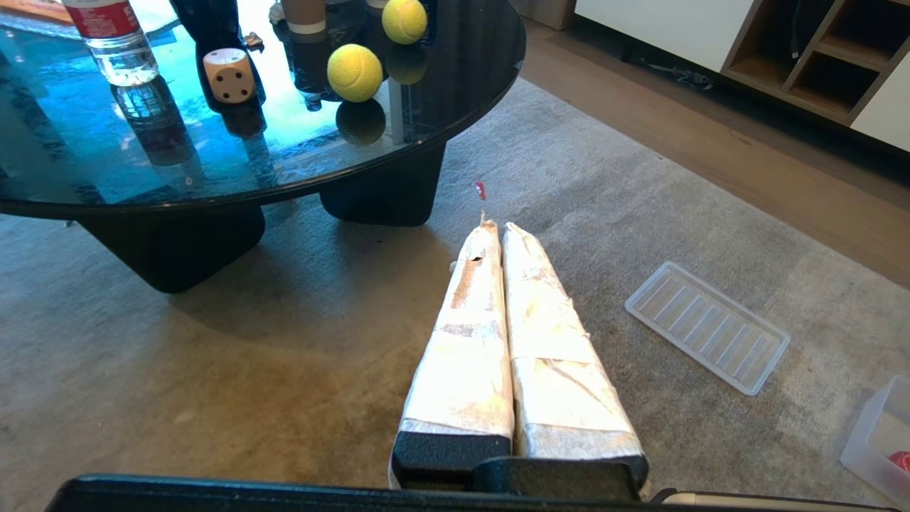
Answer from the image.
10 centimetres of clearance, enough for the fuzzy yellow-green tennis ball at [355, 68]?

Yes.

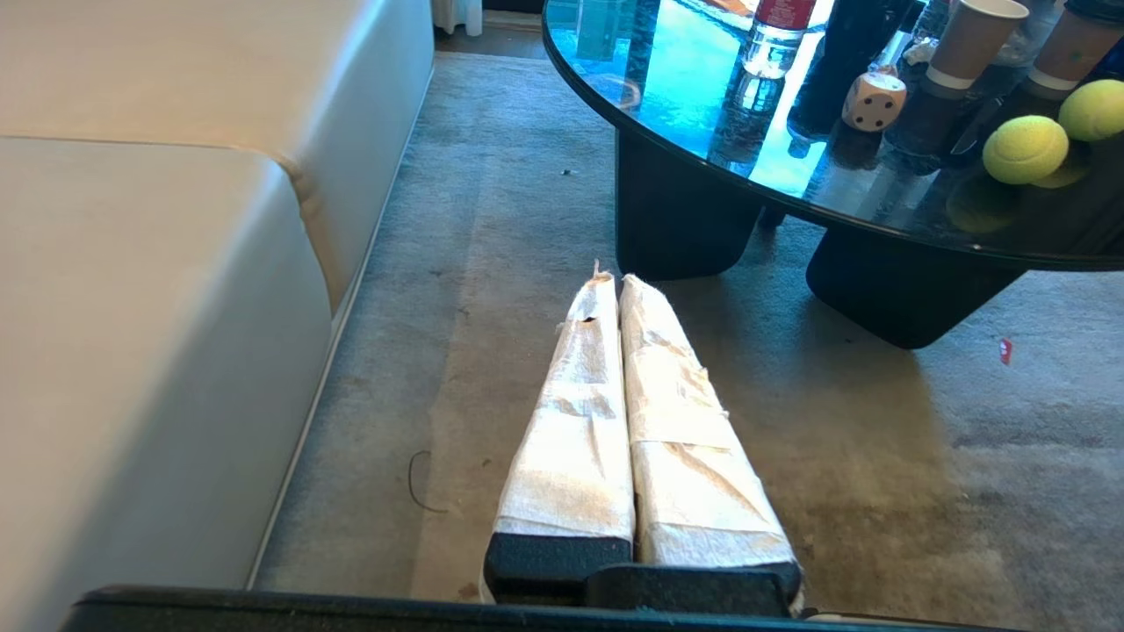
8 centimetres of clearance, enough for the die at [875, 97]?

Yes.

